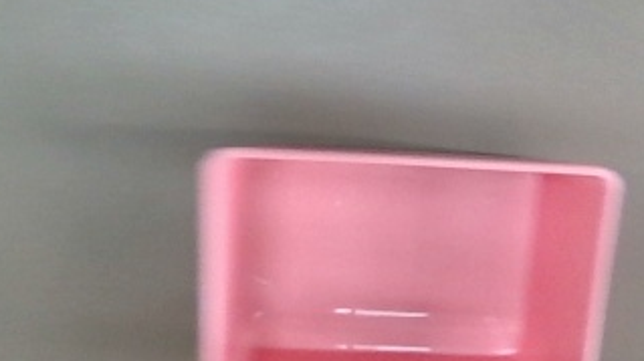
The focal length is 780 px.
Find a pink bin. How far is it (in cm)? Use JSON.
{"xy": [428, 287], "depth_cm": 35.1}
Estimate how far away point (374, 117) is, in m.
0.334
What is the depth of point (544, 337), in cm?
33.3
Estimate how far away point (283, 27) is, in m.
0.324
